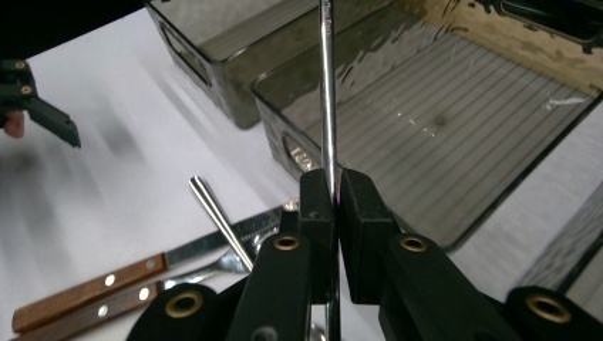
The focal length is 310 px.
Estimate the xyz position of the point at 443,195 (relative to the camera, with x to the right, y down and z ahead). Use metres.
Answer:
(0.104, 0.018, 0.227)

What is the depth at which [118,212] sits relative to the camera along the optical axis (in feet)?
0.816

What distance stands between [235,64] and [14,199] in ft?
0.749

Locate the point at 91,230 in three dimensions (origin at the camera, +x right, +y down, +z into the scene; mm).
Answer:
(-165, 48, 242)

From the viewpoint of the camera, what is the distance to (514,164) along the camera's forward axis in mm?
236

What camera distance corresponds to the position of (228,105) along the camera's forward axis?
0.862 ft

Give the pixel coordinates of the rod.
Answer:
(327,100)

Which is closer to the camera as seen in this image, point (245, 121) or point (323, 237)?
point (323, 237)

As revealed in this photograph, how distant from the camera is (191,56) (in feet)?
0.892

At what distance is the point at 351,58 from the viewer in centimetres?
25.4

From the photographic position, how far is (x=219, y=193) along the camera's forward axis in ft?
0.814

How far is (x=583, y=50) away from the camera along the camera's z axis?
0.259 metres

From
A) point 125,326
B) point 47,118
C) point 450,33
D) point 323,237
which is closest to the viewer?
point 323,237

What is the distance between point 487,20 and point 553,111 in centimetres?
11.2

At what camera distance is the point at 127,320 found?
20.1 cm

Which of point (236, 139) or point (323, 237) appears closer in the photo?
point (323, 237)

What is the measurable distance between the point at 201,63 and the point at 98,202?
144 mm

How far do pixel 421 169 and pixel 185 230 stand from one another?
0.187m
